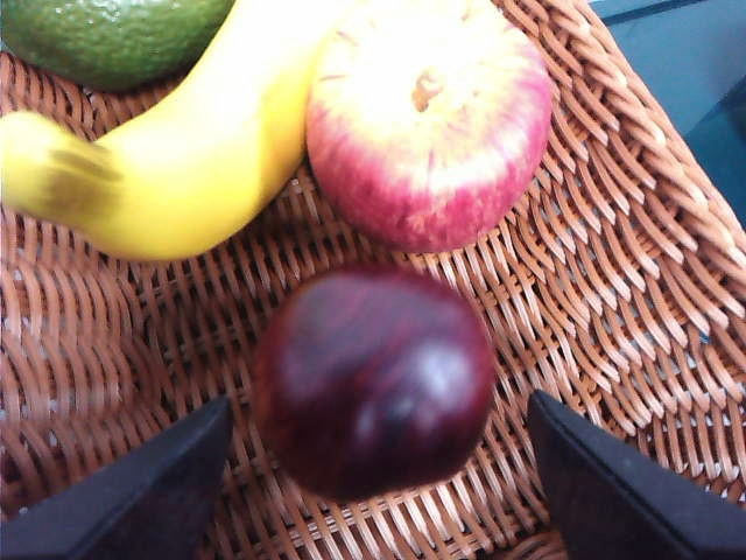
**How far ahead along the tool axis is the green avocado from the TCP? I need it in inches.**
approximately 3.0 inches

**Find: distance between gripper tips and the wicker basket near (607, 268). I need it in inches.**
approximately 3.4 inches

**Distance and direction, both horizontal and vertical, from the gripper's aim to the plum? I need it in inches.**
0.1 inches to the left, then 0.5 inches up

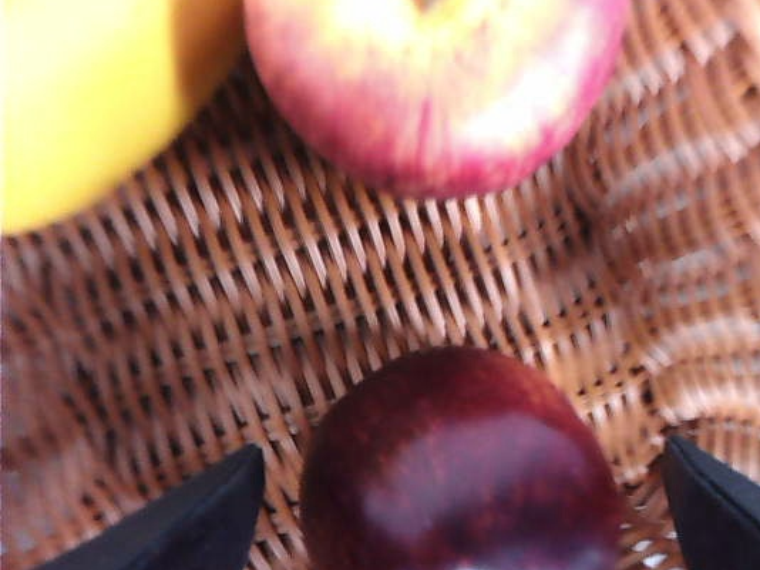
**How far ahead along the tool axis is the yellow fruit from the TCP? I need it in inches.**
approximately 0.3 inches

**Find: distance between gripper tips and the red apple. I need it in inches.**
approximately 2.8 inches

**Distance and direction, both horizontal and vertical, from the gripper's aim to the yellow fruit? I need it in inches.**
2.5 inches to the left, then 2.7 inches up

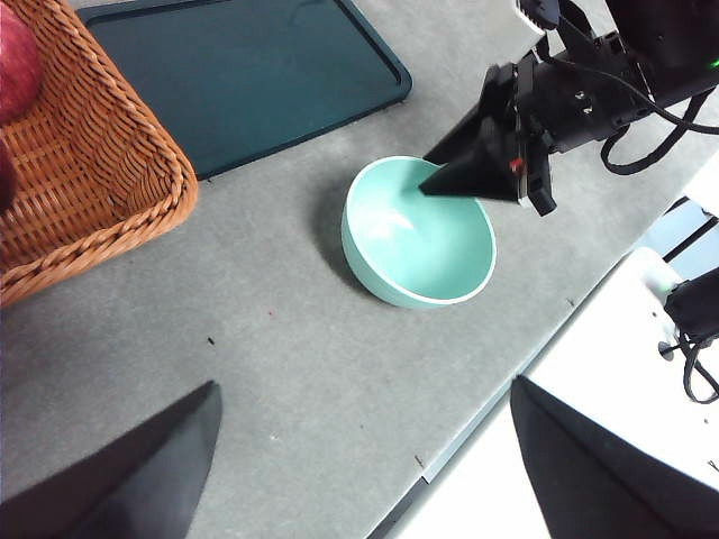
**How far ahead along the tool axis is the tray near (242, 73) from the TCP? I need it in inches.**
approximately 14.0 inches

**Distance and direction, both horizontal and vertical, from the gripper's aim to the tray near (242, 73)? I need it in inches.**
4.2 inches to the left, then 3.0 inches up

